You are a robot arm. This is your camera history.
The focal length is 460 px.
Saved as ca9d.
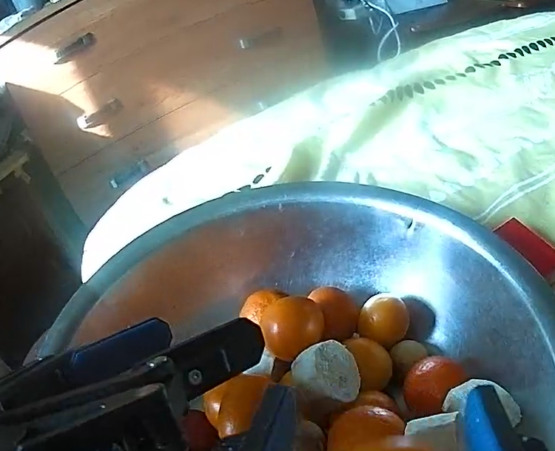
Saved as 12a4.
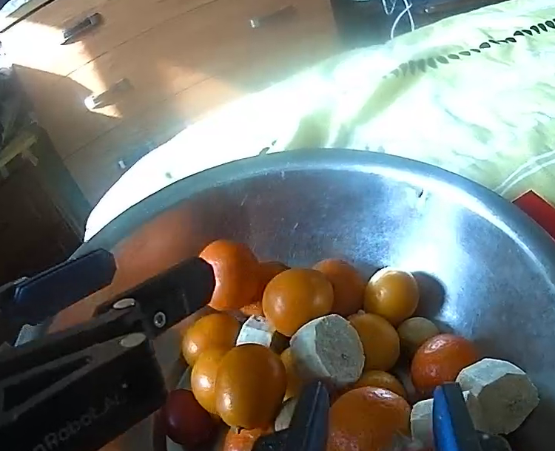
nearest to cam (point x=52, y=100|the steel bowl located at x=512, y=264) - The steel bowl located at x=512, y=264.
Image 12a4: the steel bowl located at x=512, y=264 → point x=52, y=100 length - 1071 mm.
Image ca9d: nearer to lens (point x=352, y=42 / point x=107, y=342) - Point x=107, y=342.
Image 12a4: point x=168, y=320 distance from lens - 141 mm.
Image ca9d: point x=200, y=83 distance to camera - 1098 mm.
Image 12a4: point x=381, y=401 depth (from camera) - 166 mm.
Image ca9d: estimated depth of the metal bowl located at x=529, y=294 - 207 mm.
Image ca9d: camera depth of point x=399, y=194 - 283 mm.
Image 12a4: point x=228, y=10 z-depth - 1022 mm.
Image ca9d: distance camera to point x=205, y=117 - 1143 mm.
